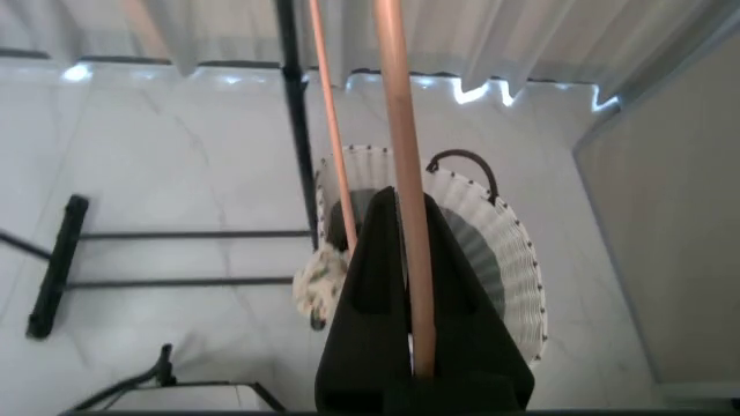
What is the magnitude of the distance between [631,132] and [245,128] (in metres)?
1.253

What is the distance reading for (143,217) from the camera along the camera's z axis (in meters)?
1.118

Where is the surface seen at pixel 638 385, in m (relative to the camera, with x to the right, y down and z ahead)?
(0.778, 0.505, 1.051)

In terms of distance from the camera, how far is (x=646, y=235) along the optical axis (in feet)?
3.557

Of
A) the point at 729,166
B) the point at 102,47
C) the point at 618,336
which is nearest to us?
the point at 729,166

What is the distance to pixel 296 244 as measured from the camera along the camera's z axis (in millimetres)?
1125

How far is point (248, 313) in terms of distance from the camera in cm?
103.2

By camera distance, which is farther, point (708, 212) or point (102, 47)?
point (102, 47)

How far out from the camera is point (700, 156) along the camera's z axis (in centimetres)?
94.5

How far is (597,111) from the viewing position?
1.451 meters

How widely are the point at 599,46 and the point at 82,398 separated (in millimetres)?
1911

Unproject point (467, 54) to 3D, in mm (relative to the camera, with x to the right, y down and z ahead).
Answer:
(359, -552, 1327)

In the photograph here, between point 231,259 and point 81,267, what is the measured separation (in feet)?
1.357

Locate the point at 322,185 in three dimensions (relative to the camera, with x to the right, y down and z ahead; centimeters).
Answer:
(-8.7, -4.5, 72.4)

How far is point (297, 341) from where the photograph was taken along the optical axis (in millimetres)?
1015

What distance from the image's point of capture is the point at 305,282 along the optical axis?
1.972 ft

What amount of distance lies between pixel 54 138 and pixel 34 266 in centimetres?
43.9

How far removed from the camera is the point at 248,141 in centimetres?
126.3

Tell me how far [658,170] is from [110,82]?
1800 mm

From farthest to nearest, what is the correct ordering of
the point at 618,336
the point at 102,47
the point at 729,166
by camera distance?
the point at 102,47 > the point at 618,336 > the point at 729,166

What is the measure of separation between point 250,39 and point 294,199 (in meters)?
0.602

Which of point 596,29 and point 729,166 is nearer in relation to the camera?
point 729,166
